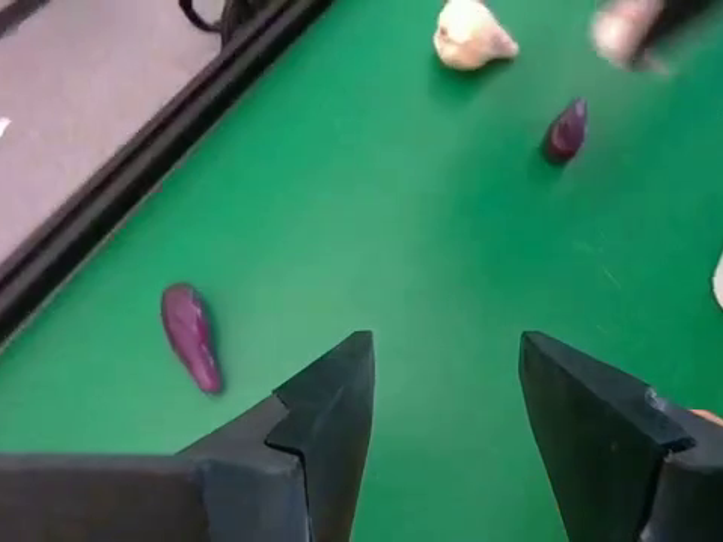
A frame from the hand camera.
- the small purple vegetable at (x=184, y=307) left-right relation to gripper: left
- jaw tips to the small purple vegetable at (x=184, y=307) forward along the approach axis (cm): 13.2
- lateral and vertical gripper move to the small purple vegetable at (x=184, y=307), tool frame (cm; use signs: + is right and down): -12.5, 4.5
